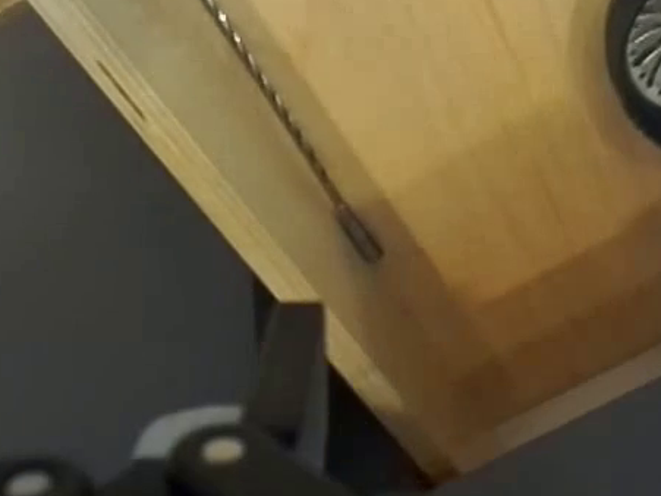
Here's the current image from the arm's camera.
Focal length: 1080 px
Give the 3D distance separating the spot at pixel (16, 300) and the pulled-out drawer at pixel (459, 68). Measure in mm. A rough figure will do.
252
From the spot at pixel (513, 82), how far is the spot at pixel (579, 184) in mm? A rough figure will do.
62
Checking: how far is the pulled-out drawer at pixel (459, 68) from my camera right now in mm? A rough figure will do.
421
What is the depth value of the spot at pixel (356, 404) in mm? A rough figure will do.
420
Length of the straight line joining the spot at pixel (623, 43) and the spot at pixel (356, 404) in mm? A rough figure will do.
173
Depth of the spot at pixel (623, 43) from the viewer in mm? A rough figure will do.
402
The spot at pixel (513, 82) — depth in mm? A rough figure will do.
428
